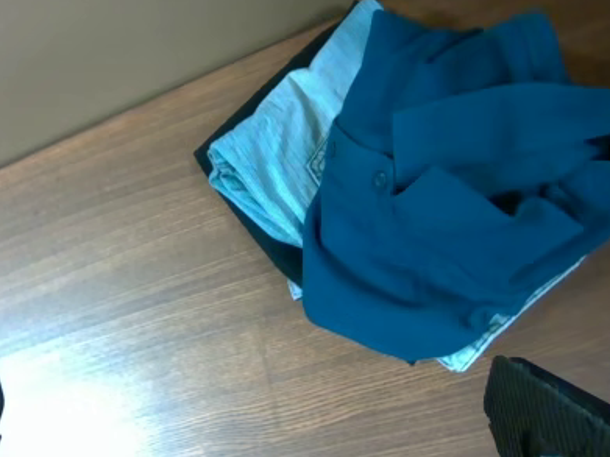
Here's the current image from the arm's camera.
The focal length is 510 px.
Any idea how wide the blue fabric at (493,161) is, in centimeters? Around 20.1 cm.
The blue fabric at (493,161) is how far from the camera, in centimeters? Around 32.4 cm.
